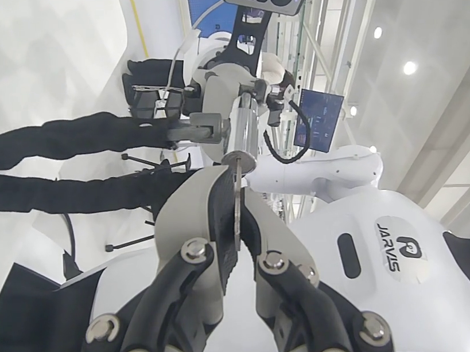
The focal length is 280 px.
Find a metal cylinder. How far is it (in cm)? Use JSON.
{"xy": [243, 147], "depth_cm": 14.1}
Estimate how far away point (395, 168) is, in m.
4.465
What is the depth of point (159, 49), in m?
3.663
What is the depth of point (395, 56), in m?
3.997
